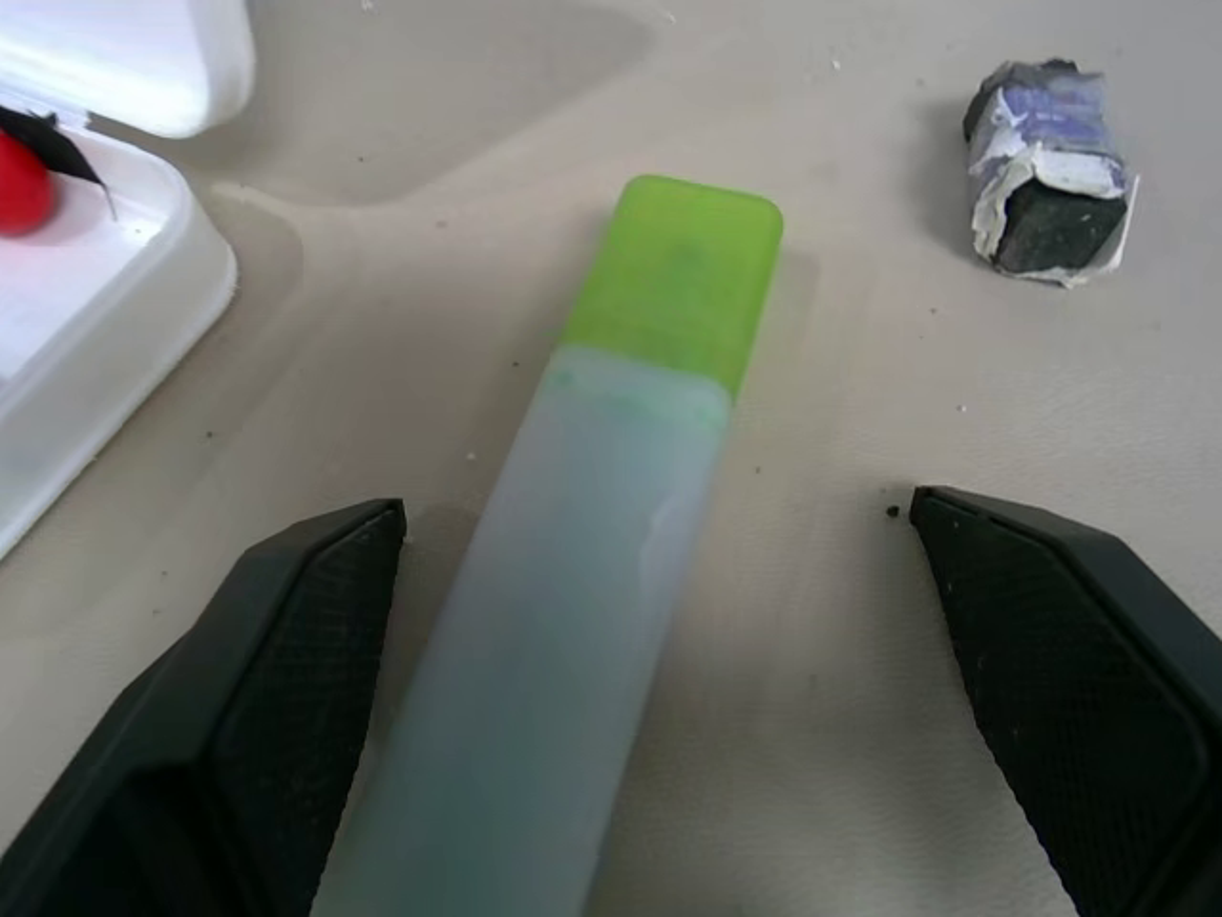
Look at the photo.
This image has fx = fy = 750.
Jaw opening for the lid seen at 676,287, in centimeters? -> 2.4
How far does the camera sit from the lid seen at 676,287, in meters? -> 0.101
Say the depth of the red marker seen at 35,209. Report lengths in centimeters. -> 12.4
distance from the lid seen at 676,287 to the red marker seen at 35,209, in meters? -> 0.109
